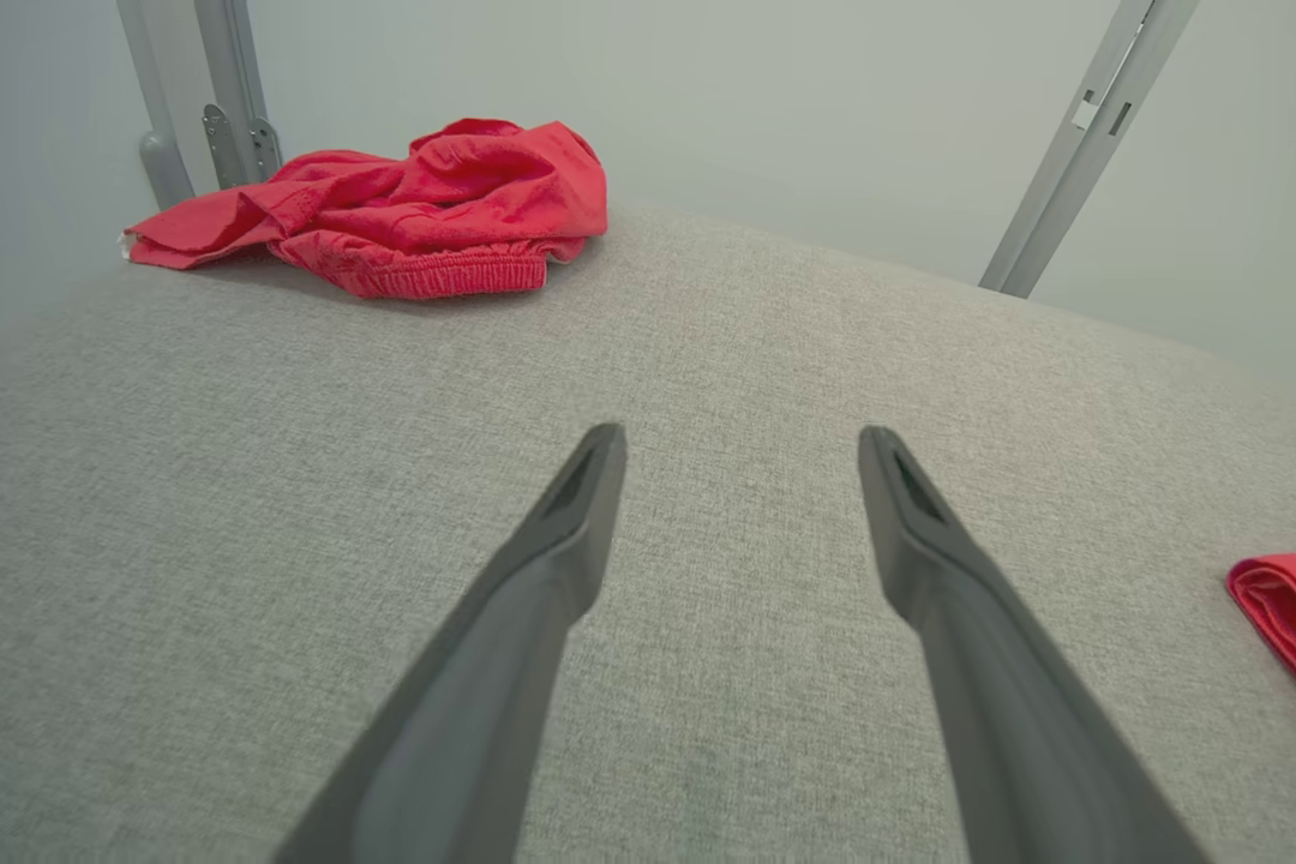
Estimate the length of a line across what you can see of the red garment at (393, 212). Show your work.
Physical span ≈ 25.0 cm
Edges: (131, 235), (605, 195)
Apparent span = √((605 - 131)² + (235 - 195)²) = 476 px
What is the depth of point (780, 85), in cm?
65.9
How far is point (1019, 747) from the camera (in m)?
0.058
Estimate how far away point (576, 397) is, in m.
0.249
